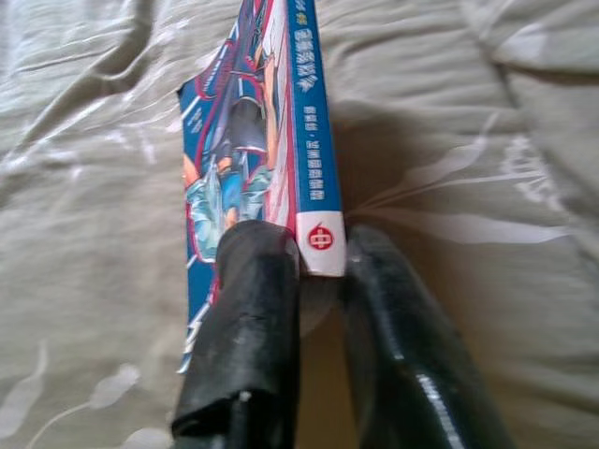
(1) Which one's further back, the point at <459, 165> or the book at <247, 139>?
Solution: the point at <459, 165>
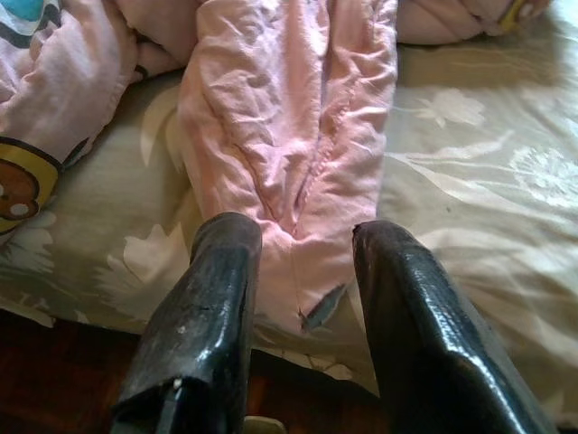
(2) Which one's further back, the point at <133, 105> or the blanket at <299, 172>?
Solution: the point at <133, 105>
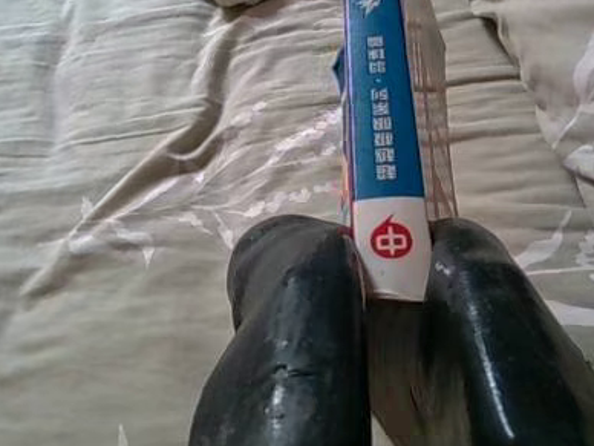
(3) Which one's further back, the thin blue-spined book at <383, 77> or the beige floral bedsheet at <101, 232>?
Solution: the beige floral bedsheet
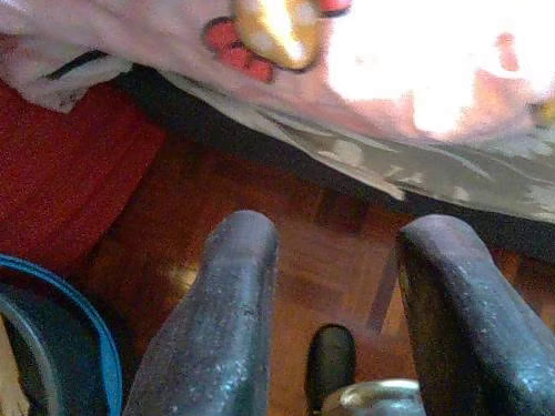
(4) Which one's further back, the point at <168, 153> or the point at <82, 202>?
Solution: the point at <168, 153>
